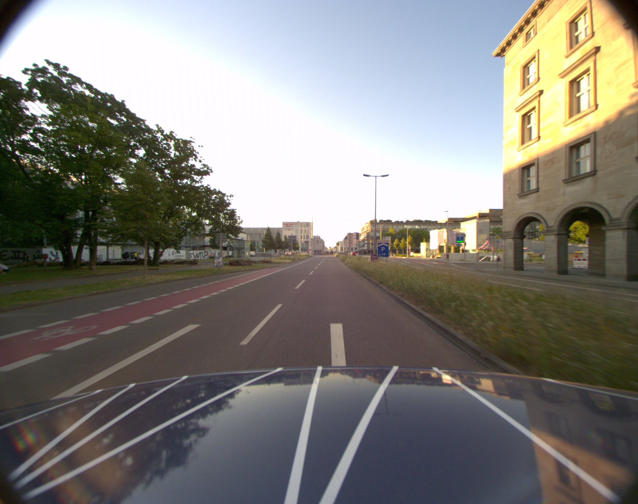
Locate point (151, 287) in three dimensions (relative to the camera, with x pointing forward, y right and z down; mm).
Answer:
(12152, -9145, 1769)

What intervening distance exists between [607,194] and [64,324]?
24558 mm

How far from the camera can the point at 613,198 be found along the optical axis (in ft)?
40.8

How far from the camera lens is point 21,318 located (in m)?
6.45

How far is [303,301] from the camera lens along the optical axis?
7.72 metres

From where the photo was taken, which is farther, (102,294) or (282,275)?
(282,275)

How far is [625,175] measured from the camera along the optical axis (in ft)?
39.2

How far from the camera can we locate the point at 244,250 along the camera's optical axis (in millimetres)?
54152

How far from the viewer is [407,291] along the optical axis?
21.9ft

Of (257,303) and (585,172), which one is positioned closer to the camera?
(257,303)

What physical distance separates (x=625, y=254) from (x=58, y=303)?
26095mm

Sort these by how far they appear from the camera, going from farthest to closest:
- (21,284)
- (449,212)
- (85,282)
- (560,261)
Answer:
(449,212) → (560,261) → (85,282) → (21,284)

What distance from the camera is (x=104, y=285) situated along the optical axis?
39.3 feet

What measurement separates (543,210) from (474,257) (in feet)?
74.6

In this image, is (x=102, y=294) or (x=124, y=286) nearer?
(x=102, y=294)

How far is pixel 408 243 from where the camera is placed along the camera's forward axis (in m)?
63.8

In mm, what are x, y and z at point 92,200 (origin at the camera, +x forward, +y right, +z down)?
(14374, -14635, -3452)

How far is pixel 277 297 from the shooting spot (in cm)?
845

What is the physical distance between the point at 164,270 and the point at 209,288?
12799 millimetres

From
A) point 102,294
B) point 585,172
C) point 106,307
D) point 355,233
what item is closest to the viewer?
point 106,307

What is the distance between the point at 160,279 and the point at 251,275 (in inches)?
228

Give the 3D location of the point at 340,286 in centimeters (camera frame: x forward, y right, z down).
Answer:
(1093, 97, 156)

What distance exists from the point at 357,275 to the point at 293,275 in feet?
15.0
